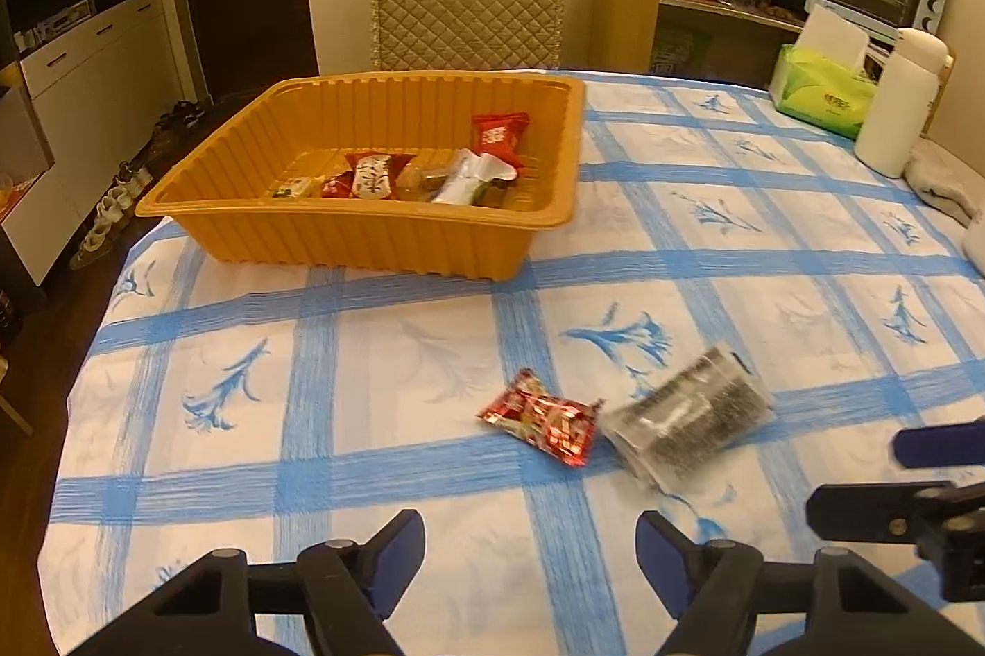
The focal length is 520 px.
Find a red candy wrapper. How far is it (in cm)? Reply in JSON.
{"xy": [540, 417], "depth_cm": 22.9}
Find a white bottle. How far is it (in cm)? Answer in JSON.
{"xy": [898, 104], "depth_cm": 39.0}
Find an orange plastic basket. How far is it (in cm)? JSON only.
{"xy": [218, 184], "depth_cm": 30.3}
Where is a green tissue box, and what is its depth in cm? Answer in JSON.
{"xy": [825, 91], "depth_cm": 47.1}
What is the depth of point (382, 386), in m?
0.25
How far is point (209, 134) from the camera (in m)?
2.04
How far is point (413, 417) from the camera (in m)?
0.24
